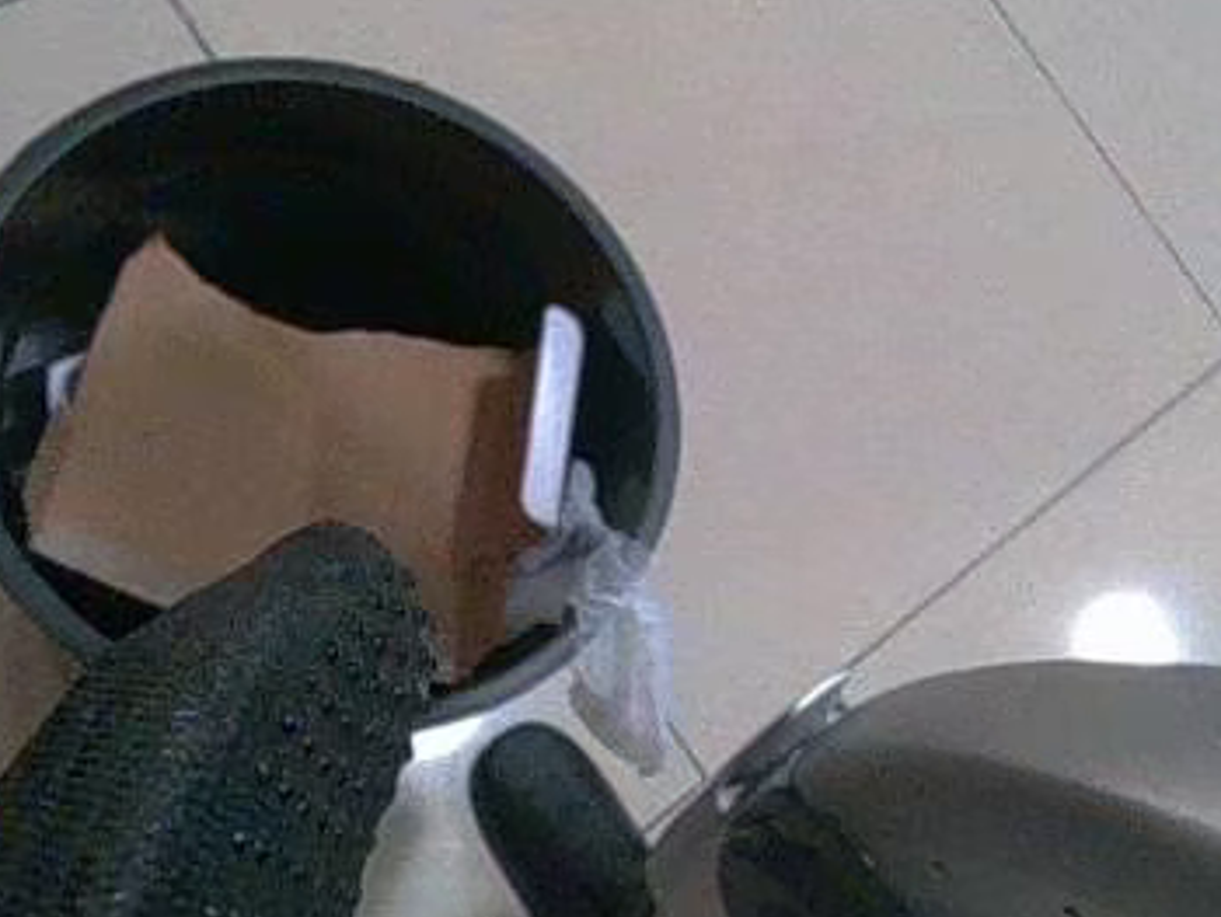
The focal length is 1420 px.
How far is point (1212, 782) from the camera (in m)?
0.28
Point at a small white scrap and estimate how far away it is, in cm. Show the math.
Pixel: (552, 409)
Edges: (541, 523), (565, 308)
Size in the image = sqrt((565 - 541)^2 + (523 - 308)^2) = 216 px
Real size ≈ 8.2 cm
Distance = focal length * real size / size in the image = 1420 * 8.2 / 216 = 53.9 cm
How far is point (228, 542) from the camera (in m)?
0.50
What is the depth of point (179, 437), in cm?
49.6
